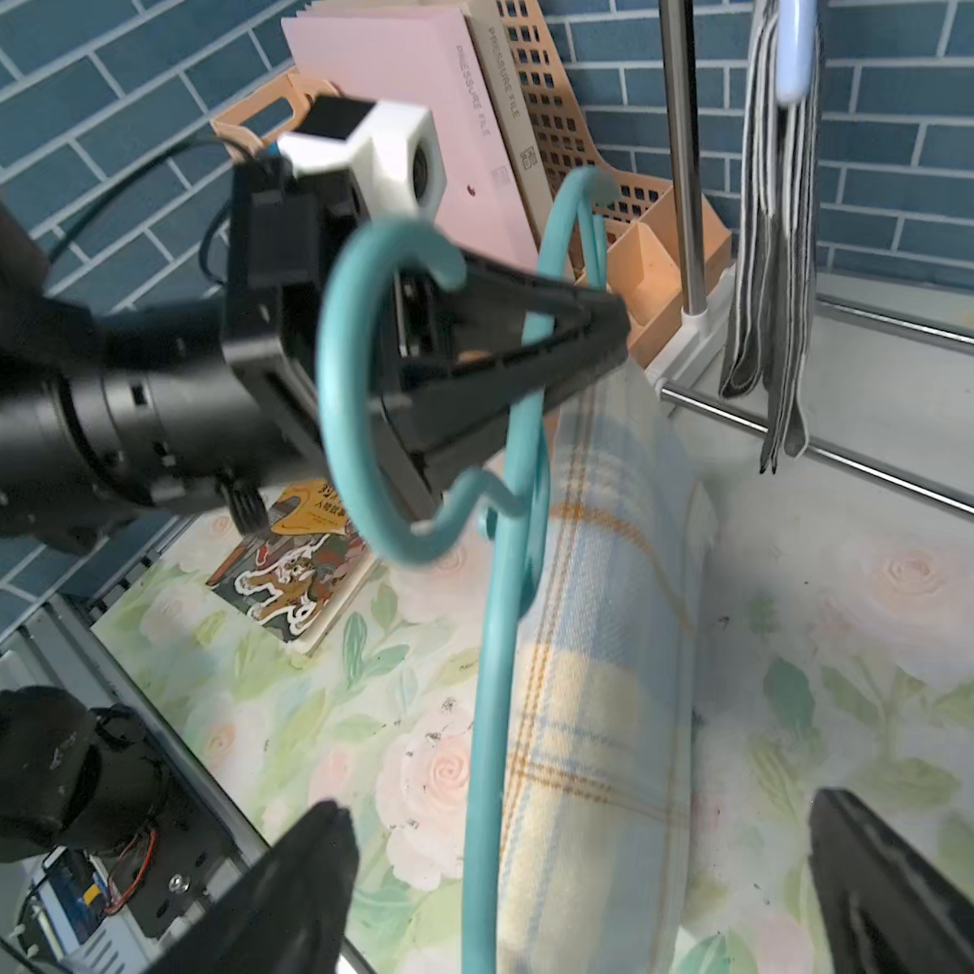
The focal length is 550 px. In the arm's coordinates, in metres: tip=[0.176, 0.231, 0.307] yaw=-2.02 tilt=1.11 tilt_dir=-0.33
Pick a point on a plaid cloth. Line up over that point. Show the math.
Plaid cloth: at (595, 829)
Spot straight below the gripper: (676, 898)
Offset right in the image ≈ -0.021 m
Offset up in the image ≈ 0.016 m
Image right, in the arm's axes = (cos(yaw), sin(yaw)) = (cos(-2.02), sin(-2.02)) = (-0.434, -0.901)
Image up, in the arm's axes = (-sin(yaw), cos(yaw)) = (0.901, -0.434)
Move = offset right × image right + offset up × image up = -0.021 × (-0.434, -0.901) + 0.016 × (0.901, -0.434) = (0.024, 0.012) m
Goal = tip + move = (0.176, 0.231) + (0.024, 0.012) = (0.200, 0.243) m
Length of the move = √(0.024² + 0.012²) = 0.027 m
Lined up before moving (within 0.02 m)? 0.027 ≥ 0.02, so no
